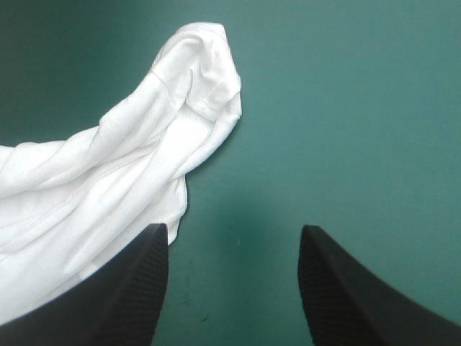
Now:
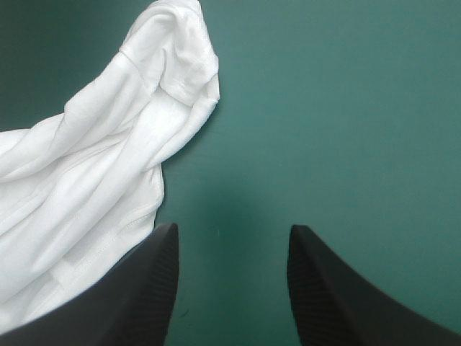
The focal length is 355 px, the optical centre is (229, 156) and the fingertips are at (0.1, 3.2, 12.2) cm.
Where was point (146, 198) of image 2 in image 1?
[171, 207]
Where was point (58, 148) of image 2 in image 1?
[92, 158]
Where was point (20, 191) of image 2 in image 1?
[54, 198]
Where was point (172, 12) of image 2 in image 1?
[199, 37]
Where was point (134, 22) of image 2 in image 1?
[164, 45]
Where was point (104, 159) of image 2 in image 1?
[132, 170]
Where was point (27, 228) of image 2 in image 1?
[60, 232]
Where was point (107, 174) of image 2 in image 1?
[136, 183]
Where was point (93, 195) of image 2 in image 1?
[122, 203]
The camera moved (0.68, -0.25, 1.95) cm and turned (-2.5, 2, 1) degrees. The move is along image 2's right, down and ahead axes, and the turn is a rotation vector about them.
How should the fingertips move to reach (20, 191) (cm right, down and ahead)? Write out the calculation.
Match in image 1: (54, 198)
Lens distortion: small
Without the rotation = (54, 198) rotated by (2.5, -2, -1) degrees = (40, 186)
Disparity in x = 40 − 20 = 20 px
Pixels from centre = 40 − 229 = -189 px
Depth = (focal length × move right − pixels from centre × move ahead) / disparity = (355 × 0.68 − (-189) × 1.95) / 20 = (241.4 − (-368.55)) / 20 = 609.95 / 20 = 30.5 cm
Right of the camera ≈ -17.7 cm
Down from the camera ≈ 3.0 cm
From the fingertips = (right, down, depth) − fingertips = (-17.7, 3.0, 30.5) − (0.1, 3.2, 12.2) = (-17.8, -0.2, 18.3) cm
Would closing now pinch that exact spot? no
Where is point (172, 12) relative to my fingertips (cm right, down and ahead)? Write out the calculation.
Match in image 1: (199, 37)
Lens distortion: small, but there's too little parallax to triangulate reliably
Estimated depth ≈ 28.0 cm
Right of the camera ≈ -4.5 cm
Down from the camera ≈ -11.2 cm
From the fingertips = (right, down, depth) − fingertips = (-4.5, -11.2, 28.0) − (0.1, 3.2, 12.2) = (-4.6, -14.4, 15.8) cm
Would closing now pinch that exact spot? no
